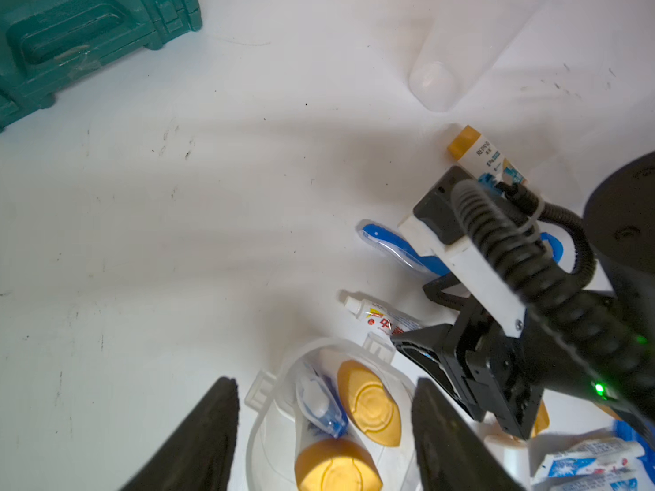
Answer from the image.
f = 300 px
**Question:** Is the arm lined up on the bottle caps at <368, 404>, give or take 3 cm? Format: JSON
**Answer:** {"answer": false}

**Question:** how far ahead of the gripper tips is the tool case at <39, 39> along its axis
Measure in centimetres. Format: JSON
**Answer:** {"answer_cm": 24.7}

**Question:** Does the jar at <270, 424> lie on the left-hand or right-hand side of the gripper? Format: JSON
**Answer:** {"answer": "left"}

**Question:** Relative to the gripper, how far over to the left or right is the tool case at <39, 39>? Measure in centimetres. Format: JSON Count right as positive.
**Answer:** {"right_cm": -25.8}

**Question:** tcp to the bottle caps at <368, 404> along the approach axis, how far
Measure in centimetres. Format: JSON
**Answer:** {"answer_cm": 3.3}

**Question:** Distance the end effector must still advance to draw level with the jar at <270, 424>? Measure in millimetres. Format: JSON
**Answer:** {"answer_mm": 85}

